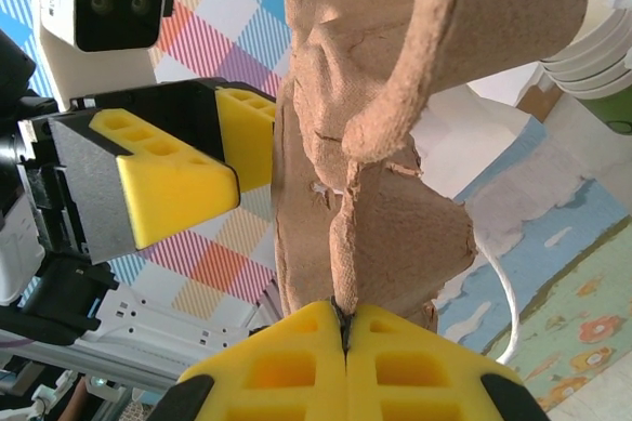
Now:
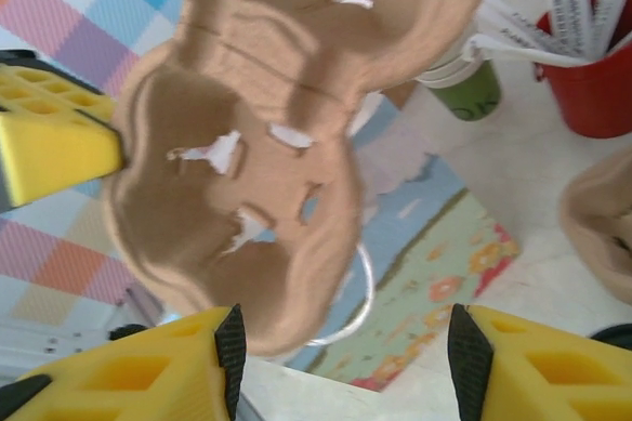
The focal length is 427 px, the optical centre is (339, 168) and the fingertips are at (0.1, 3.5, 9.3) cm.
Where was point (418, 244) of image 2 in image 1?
[567, 276]
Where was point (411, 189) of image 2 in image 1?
[561, 216]
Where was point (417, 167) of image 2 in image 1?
[568, 192]
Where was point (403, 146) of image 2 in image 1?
[552, 169]
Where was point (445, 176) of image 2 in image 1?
[602, 202]
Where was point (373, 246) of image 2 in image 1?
[514, 275]
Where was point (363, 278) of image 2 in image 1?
[504, 309]
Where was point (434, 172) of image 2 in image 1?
[589, 197]
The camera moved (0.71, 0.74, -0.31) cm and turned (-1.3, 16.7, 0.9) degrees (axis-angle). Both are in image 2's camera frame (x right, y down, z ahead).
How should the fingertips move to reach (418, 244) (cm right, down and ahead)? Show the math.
Match in image 1: (567, 276)
Lens distortion: small
With the camera's turn undone = (567, 276) rotated by (1.3, -16.7, -0.9) degrees = (426, 253)
Parallax in y = 253 - 244 = 9 px, too small to triangulate
Depth ≈ 34.3 cm
Right of the camera = (x - centre x) · depth / focal length = (418 - 339) · 34.3 / 427 = 6.3 cm
Down from the camera = (y - centre y) · depth / focal length = (244 - 168) · 34.3 / 427 = 6.1 cm
Offset = (right, down, depth) - fingertips = (6.3, 6.1, 34.3) - (0.1, 3.5, 9.3) = (6.2, 2.6, 25.0) cm
If I closed now, would that point be between the fingertips? no
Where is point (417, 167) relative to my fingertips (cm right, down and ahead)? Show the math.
Match in image 1: (568, 192)
Lens distortion: small
With the camera's turn undone = (568, 192) rotated by (1.3, -16.7, -0.9) degrees = (426, 178)
Parallax in y = 178 - 167 = 11 px
Pixels from centre = 178 - 168 = 10 px
Depth = (focal length · move down - pixels from centre · move ahead) / parallax = (427 · 0.74 - 10 · (-0.31)) / 11 = (315.98 - (-3.1)) / 11 = 319.08 / 11 = 29.0 cm
Right of the camera = (x - centre x) · depth / focal length = (417 - 339) · 29.0 / 427 = 5.3 cm
Down from the camera = (y - centre y) · depth / focal length = (167 - 168) · 29.0 / 427 = -0.1 cm
Offset = (right, down, depth) - fingertips = (5.3, -0.1, 29.0) - (0.1, 3.5, 9.3) = (5.2, -3.6, 19.7) cm
If I closed now, would that point be between the fingertips? no
